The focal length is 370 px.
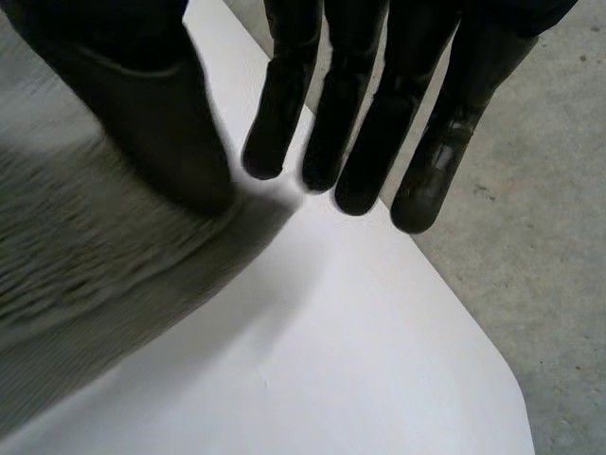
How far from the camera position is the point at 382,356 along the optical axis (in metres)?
0.267

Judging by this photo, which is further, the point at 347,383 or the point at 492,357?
the point at 492,357

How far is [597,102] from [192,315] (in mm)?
456

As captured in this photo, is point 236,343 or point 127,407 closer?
point 127,407

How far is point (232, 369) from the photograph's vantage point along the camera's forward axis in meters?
0.169

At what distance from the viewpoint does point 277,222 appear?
27.2cm

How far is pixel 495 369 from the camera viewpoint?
17.47 inches

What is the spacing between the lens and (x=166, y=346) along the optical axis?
0.500ft

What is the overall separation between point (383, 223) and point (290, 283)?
9.70 inches

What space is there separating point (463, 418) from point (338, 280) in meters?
0.158

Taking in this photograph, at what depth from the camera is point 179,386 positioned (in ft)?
0.481

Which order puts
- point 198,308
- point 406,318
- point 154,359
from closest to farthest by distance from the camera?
point 154,359
point 198,308
point 406,318

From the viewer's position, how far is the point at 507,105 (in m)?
0.422

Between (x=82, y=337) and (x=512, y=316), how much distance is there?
503 millimetres

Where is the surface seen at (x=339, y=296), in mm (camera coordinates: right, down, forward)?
(29, 53, 273)

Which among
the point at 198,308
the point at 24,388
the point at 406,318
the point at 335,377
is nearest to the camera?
the point at 24,388

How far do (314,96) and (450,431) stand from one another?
1.349 feet

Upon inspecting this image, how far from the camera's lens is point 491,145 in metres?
0.439

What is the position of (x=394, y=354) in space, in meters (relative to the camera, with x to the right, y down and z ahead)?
(0.072, 0.098, 0.283)

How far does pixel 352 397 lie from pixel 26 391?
0.536 ft

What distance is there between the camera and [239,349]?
17.8 centimetres

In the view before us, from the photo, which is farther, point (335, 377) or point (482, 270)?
point (482, 270)

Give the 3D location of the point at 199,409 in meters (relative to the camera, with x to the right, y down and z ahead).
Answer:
(-0.040, 0.073, 0.147)
